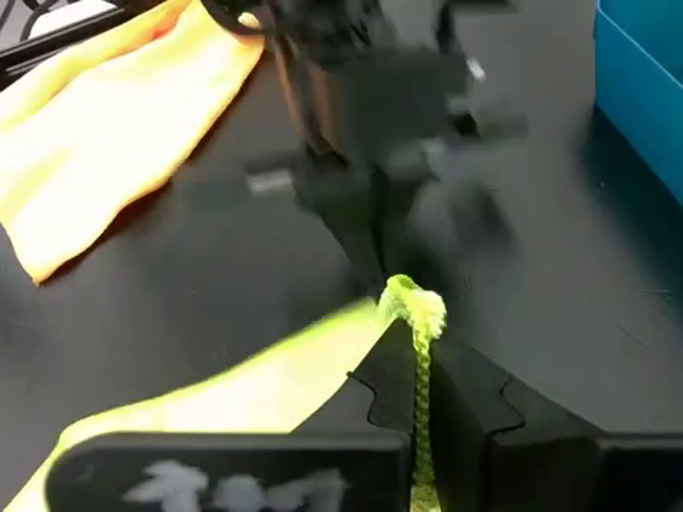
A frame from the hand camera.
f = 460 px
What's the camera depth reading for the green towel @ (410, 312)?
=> 0.104 meters
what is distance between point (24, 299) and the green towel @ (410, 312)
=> 0.360 meters
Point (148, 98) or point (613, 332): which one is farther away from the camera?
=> Point (148, 98)
